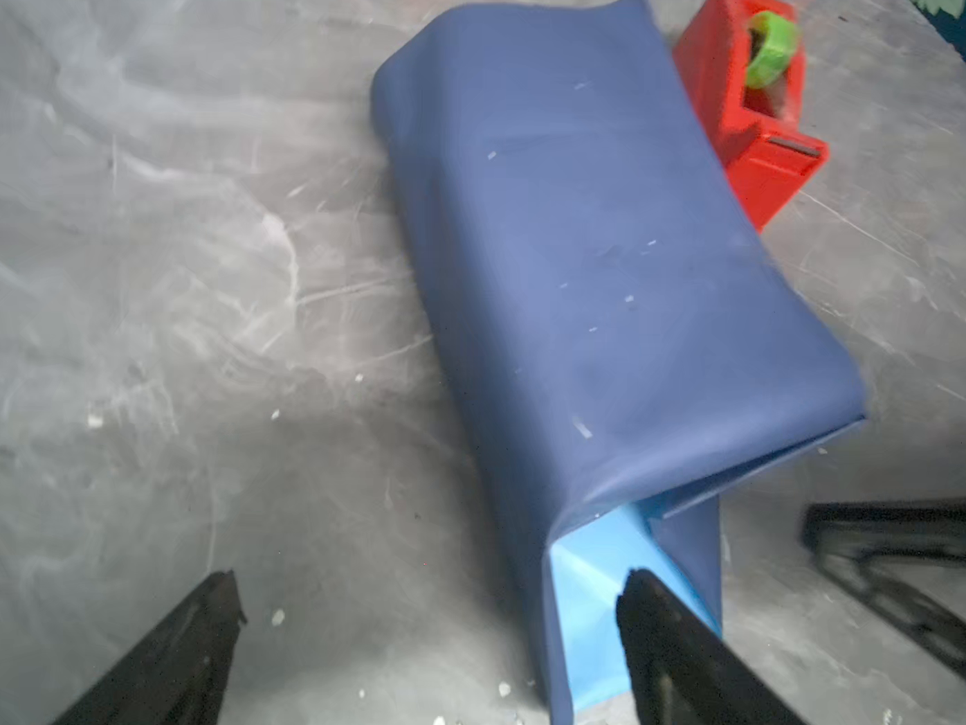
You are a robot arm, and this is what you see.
How does the arm need to move the fingertips, in the gripper frame, to reach the red tape dispenser? -> Roughly 204 mm to the right, 78 mm up and 263 mm forward.
